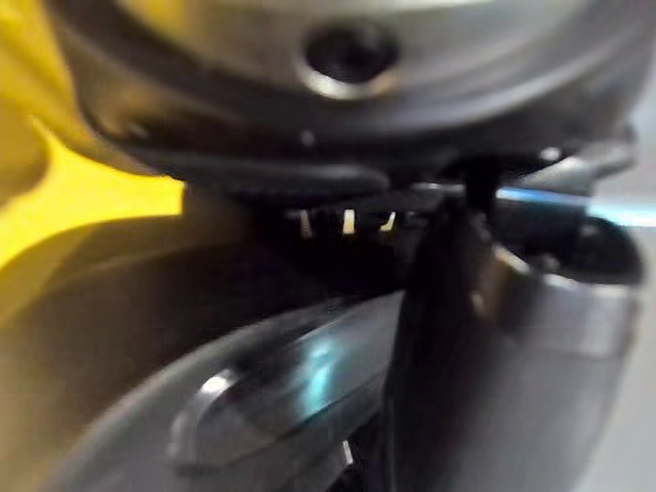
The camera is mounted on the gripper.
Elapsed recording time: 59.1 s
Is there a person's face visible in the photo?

No

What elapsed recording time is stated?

59.1 s

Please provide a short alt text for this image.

Blurry close-up of dark mechanical parts

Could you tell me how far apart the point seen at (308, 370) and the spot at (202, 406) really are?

Roughly 1.0 in.

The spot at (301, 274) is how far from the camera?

Roughly 3.1 in.

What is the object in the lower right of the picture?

A dark, cylindrical part

